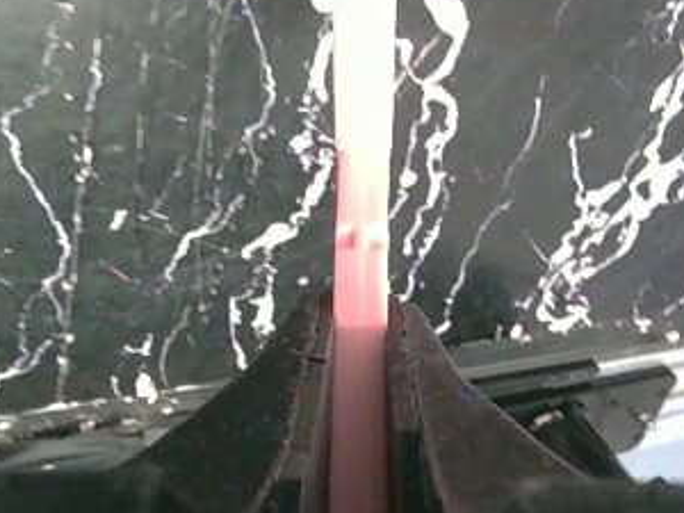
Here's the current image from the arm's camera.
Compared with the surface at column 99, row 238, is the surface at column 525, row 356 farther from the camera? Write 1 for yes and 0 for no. 1
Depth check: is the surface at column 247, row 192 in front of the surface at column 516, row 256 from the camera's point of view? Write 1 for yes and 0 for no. 1
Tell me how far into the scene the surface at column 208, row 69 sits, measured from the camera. ~28.9 cm
